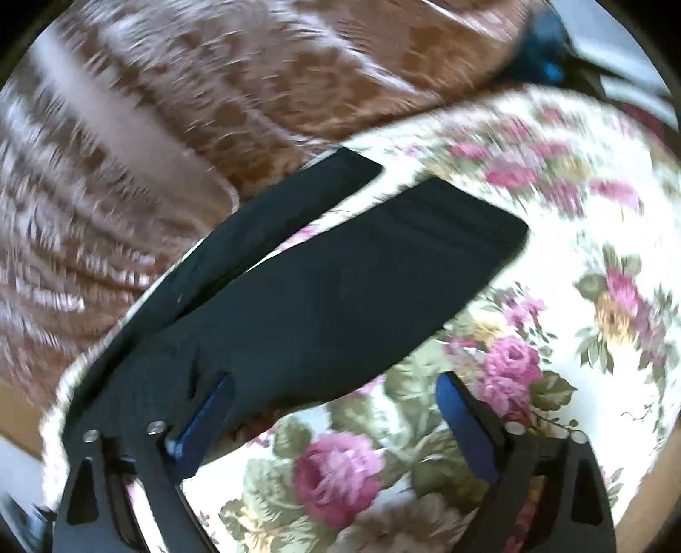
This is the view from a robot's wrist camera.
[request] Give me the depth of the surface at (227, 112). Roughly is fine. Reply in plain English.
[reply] It's 34cm away.
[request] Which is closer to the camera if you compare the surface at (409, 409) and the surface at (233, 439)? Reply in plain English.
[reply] The surface at (409, 409) is closer.
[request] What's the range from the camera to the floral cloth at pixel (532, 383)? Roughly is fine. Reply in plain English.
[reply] Looks like 10cm.
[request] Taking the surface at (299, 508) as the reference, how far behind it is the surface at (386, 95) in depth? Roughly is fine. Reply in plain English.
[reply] The surface at (386, 95) sits 25cm further back.
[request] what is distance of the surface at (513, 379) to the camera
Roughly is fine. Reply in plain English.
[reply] Estimated at 11cm.
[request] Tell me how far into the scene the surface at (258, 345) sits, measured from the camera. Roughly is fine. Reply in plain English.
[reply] Close to 20cm.
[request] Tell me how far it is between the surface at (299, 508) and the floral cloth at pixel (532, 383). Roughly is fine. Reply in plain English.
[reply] roughly 15cm
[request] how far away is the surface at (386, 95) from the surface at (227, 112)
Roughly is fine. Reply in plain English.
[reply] Roughly 28cm.
